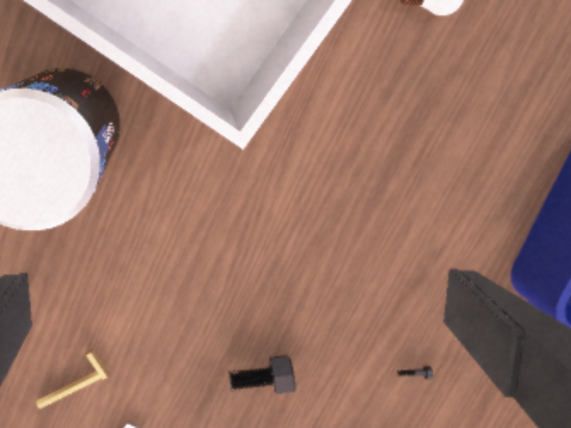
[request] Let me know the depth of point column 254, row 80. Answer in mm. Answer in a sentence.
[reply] I'd estimate 364 mm.
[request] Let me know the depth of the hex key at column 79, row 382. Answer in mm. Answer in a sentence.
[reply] I'd estimate 432 mm.
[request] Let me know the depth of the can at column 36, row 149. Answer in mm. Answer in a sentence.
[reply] I'd estimate 267 mm.
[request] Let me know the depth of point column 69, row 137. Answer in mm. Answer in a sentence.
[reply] I'd estimate 268 mm.
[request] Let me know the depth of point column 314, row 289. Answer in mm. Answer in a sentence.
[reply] I'd estimate 445 mm.
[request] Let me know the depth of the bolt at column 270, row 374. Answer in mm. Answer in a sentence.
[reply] I'd estimate 443 mm.
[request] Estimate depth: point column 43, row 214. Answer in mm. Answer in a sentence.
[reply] The depth is 279 mm.
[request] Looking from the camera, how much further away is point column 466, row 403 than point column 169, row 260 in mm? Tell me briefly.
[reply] Approximately 84 mm.
